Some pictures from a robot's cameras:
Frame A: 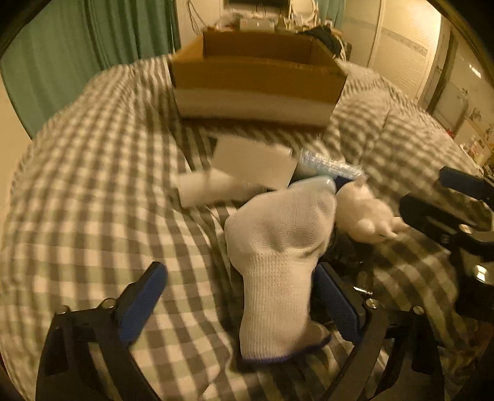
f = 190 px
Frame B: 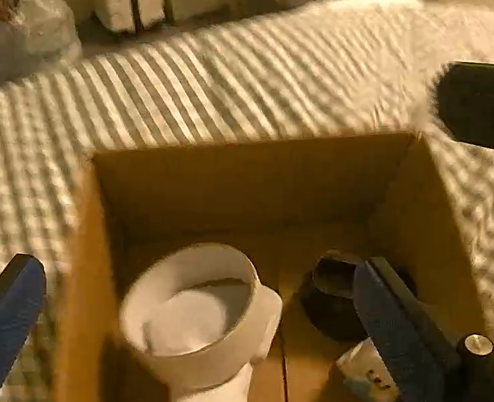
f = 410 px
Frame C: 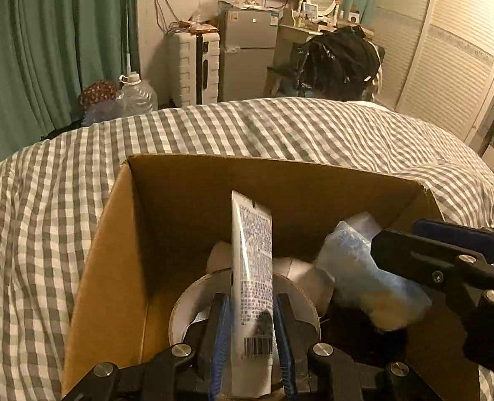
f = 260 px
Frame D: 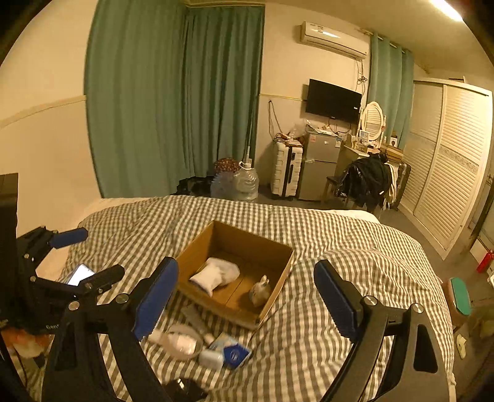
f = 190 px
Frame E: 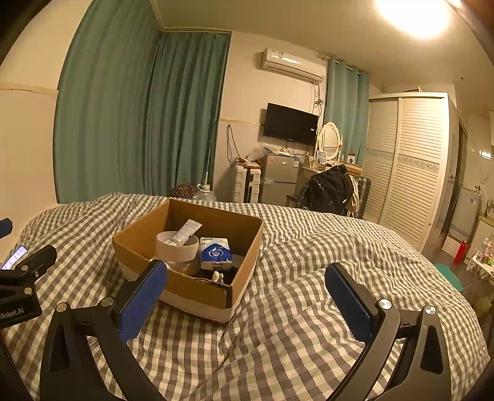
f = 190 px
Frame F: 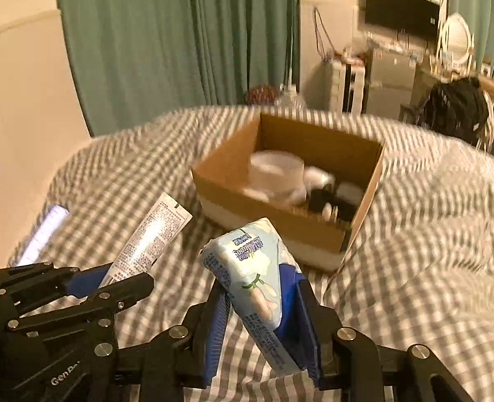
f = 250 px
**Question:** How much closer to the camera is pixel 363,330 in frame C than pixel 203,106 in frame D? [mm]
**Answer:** 1876 millimeters

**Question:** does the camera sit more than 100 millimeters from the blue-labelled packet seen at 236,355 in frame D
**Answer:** yes

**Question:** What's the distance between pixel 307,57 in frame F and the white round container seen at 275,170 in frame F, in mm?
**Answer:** approximately 2069 millimeters

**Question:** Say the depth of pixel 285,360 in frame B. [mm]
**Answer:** approximately 273 millimeters

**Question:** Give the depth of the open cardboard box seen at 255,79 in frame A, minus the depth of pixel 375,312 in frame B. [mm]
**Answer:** 66 millimeters

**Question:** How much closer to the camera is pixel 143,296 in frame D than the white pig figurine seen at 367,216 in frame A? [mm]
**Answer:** 42 millimeters

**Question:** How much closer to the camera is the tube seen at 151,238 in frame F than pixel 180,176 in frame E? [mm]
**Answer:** 2135 millimeters

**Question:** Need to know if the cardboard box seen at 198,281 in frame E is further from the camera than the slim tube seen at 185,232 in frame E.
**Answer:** no

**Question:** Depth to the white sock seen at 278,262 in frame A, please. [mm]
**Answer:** approximately 98 millimeters

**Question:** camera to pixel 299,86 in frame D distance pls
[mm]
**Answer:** approximately 1868 millimeters

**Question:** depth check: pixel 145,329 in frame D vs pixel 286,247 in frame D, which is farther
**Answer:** pixel 286,247 in frame D

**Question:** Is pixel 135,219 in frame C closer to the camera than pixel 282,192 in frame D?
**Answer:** yes

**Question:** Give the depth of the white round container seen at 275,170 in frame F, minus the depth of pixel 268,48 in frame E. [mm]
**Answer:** -1403 millimeters

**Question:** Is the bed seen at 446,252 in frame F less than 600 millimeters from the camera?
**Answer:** yes

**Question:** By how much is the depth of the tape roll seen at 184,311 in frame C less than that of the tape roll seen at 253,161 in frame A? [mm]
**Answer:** 23 millimeters

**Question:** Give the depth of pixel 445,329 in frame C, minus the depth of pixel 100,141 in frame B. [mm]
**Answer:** -239 millimeters

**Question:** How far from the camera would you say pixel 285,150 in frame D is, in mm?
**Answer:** approximately 1860 millimeters

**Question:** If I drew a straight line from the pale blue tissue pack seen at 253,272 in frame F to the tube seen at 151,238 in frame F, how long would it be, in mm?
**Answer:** approximately 112 millimeters

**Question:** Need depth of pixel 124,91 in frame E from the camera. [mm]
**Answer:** approximately 1173 millimeters

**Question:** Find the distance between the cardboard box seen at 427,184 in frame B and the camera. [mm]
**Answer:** approximately 249 millimeters

